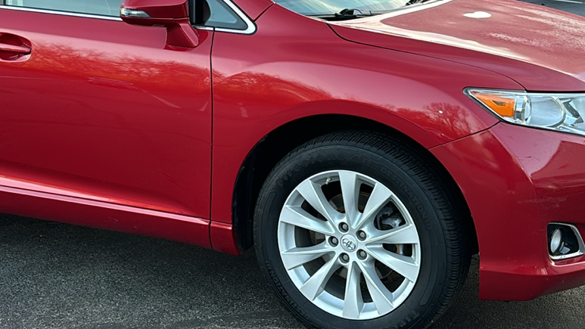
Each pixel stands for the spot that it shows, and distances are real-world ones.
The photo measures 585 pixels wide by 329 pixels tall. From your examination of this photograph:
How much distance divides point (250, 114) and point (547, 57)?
107cm

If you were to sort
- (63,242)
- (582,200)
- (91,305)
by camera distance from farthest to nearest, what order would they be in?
(63,242) → (91,305) → (582,200)

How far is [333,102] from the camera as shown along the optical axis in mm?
3371

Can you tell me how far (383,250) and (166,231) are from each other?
0.89m

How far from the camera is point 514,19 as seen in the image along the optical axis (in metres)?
4.09

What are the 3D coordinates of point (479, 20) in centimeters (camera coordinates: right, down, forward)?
(76, -59, 398)

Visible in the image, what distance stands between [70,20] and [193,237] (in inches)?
40.1

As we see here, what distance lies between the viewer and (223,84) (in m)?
3.54

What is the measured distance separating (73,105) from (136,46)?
1.27 feet

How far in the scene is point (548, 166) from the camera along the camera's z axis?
3.21 m

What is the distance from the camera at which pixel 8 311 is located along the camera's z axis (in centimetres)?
385

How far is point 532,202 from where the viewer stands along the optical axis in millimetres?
3227

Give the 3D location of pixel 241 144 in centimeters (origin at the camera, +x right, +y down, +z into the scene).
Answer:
(-19, -8, 355)

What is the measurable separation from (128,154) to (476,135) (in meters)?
1.37

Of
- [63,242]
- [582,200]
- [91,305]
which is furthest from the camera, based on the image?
[63,242]

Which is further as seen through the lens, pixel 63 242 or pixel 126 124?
pixel 63 242

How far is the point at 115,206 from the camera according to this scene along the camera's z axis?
3889 mm

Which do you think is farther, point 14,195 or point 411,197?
point 14,195

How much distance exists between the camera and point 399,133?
3422 millimetres

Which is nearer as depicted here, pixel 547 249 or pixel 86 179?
pixel 547 249

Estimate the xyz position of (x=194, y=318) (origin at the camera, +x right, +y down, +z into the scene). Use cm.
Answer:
(-39, 61, 380)

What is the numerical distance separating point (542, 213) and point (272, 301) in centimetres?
122

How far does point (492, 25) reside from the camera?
390 cm
